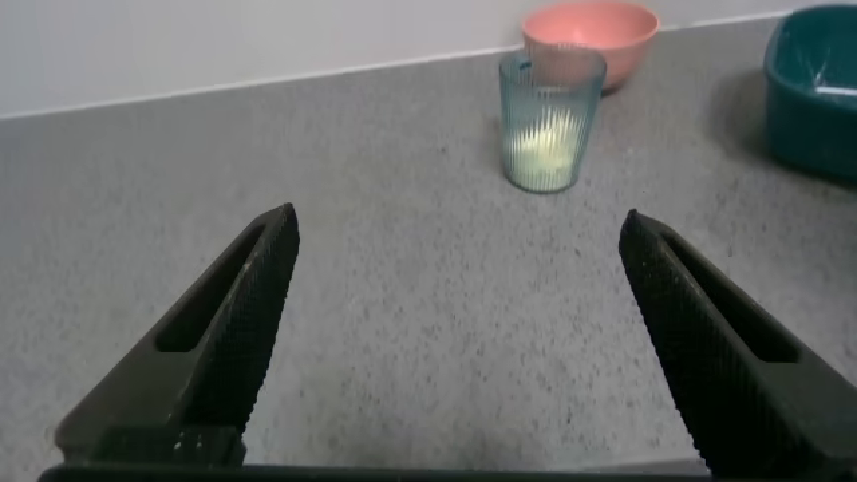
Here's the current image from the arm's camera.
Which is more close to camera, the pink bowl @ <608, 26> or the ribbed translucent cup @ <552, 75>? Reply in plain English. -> The ribbed translucent cup.
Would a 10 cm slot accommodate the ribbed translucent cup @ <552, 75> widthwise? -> Yes
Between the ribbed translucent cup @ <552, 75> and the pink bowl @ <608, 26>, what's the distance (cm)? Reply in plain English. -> It's about 20.5 cm.
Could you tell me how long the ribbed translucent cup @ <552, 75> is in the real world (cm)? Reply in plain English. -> About 12.8 cm, I think.
